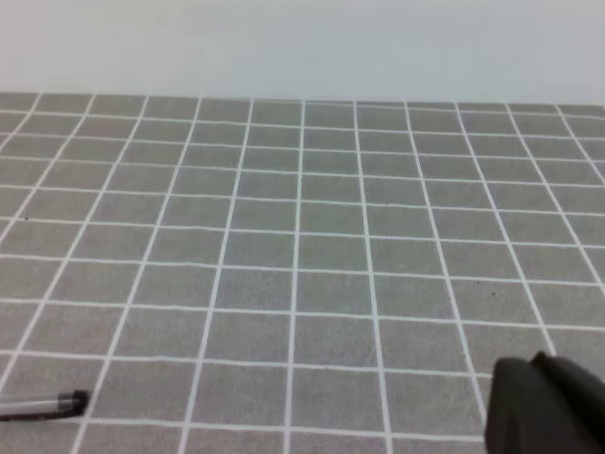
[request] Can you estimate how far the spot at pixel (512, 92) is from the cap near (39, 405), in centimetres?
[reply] About 48.9 cm.
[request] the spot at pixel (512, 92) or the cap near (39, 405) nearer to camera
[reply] The cap near (39, 405).
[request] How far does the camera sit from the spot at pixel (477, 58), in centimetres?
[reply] About 56.2 cm.
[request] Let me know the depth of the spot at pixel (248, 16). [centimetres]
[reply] About 52.8 cm.
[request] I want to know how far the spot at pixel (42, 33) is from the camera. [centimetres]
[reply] About 53.0 cm.
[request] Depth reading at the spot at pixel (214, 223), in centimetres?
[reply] About 42.0 cm.
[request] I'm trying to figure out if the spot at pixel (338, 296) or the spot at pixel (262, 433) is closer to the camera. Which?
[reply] The spot at pixel (262, 433).
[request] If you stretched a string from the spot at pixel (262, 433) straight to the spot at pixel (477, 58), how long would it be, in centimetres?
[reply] About 41.3 cm.
